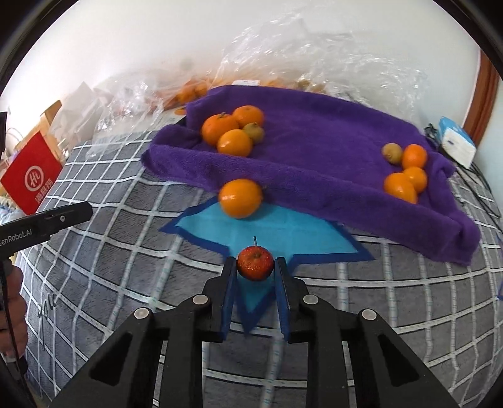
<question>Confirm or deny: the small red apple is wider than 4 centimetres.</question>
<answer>No</answer>
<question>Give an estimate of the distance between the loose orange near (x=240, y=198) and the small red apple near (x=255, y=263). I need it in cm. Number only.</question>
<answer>5.2</answer>
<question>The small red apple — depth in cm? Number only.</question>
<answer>10.9</answer>
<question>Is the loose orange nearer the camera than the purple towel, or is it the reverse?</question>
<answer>loose orange</answer>
